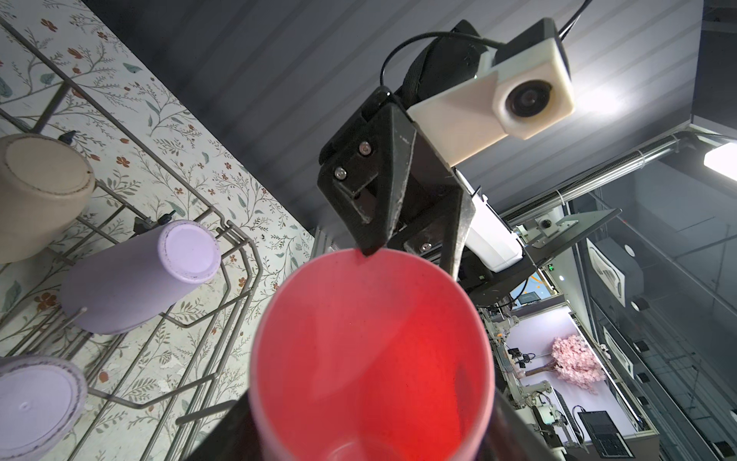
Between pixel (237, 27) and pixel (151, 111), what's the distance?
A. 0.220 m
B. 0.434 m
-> A.
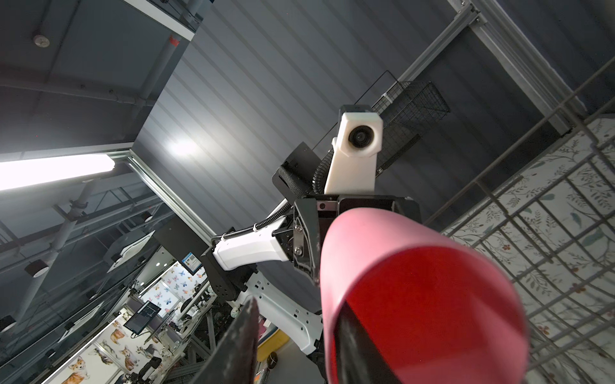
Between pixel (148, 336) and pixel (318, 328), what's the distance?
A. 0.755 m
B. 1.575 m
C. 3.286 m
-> C.
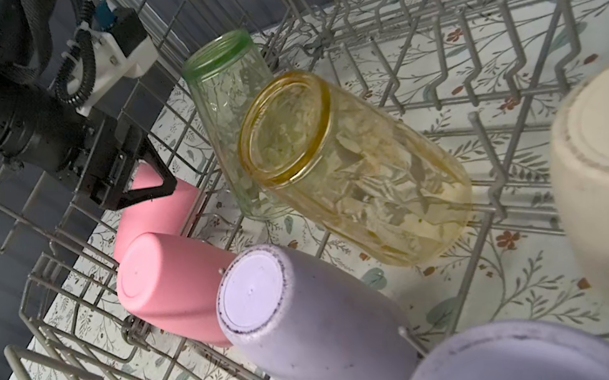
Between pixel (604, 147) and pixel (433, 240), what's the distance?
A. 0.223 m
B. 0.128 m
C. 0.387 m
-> B.
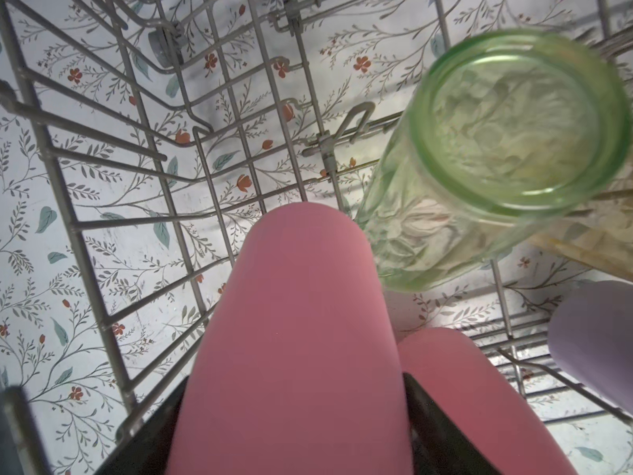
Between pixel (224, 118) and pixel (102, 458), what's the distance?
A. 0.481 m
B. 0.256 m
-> B.
